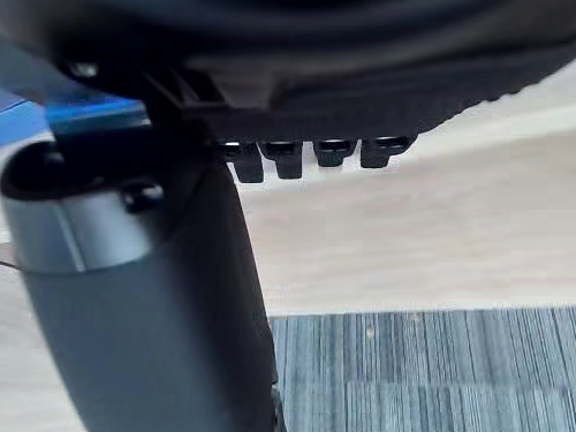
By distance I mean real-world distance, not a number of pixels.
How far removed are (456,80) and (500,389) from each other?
1.962ft

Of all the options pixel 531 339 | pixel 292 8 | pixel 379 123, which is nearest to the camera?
pixel 292 8

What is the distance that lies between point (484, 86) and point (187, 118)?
5.3cm

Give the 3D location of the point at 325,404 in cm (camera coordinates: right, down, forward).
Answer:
(6.5, 33.0, 59.3)

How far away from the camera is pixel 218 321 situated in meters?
0.064

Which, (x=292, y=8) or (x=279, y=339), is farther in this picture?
(x=279, y=339)

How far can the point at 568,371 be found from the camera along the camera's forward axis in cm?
47.8

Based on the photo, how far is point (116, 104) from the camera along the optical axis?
5.6cm

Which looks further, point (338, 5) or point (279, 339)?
point (279, 339)

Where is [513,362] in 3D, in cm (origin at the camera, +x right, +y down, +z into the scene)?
(34.0, 22.1, 51.0)

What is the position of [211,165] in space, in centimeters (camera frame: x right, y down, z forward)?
(-1.4, -0.9, 6.4)

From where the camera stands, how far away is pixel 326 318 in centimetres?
65.7

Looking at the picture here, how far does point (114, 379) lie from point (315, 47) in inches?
2.53

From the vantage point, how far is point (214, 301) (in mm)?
63

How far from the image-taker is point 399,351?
581 millimetres

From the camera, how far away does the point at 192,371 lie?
6.2 centimetres

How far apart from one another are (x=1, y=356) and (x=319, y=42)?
22.68 inches

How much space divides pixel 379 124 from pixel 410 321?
1.943 ft

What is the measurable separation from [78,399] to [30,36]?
0.206ft

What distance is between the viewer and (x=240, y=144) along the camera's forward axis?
0.274 feet

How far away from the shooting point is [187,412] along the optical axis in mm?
65

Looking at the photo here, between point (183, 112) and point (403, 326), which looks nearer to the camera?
point (183, 112)

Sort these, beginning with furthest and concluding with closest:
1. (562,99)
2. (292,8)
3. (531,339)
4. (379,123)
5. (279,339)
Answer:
(279,339)
(531,339)
(562,99)
(379,123)
(292,8)
